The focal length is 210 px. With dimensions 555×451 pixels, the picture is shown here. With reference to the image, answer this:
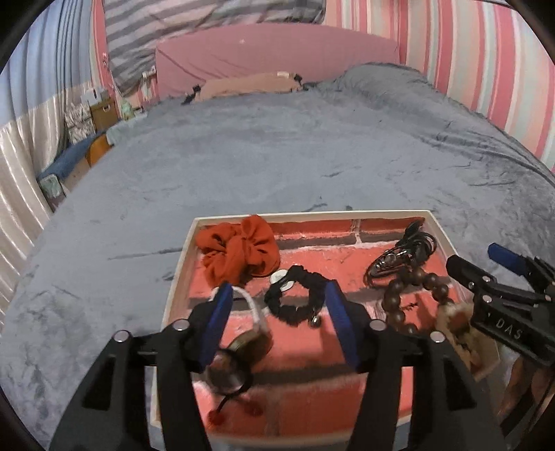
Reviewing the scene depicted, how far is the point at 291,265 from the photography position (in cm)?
24.2

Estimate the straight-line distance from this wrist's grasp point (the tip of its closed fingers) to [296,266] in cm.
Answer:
9.7

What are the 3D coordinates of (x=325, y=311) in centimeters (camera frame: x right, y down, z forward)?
(4.7, 8.4, 19.8)

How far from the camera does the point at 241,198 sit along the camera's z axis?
1.112 ft

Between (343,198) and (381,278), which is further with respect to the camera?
(343,198)

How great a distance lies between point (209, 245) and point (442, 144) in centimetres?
72.7

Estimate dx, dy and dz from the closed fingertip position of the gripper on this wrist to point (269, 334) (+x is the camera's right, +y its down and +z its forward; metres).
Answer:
(-0.008, 0.066, 0.053)

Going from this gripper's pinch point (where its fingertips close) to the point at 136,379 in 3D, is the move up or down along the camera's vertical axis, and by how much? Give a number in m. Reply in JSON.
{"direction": "down", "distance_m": 0.020}

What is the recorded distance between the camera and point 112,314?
0.608 ft

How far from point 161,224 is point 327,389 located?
311mm

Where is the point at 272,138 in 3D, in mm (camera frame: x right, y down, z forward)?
(-16, -230, 517)

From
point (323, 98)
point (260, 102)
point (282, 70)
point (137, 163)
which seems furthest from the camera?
point (282, 70)

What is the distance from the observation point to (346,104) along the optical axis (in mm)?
852

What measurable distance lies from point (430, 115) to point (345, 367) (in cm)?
86.7

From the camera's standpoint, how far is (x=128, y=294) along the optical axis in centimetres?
20.9

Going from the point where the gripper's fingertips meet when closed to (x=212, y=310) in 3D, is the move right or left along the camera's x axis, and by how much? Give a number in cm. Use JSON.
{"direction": "left", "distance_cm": 3.0}

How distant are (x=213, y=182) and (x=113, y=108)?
73.75 inches

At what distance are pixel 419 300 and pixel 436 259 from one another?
7.6cm

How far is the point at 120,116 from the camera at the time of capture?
1327 mm

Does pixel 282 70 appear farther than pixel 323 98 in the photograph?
Yes

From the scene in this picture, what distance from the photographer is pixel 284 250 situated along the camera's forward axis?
0.258 meters

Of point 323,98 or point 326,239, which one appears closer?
point 326,239

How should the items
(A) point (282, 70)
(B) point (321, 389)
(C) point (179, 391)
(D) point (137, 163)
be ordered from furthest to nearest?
(A) point (282, 70) > (D) point (137, 163) > (B) point (321, 389) > (C) point (179, 391)

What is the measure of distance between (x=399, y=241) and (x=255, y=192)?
235mm

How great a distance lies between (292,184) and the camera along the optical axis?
36.1 cm

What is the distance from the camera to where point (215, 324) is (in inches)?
3.36

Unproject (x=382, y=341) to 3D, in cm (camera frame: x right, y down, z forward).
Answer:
(3.9, 4.3, 6.5)
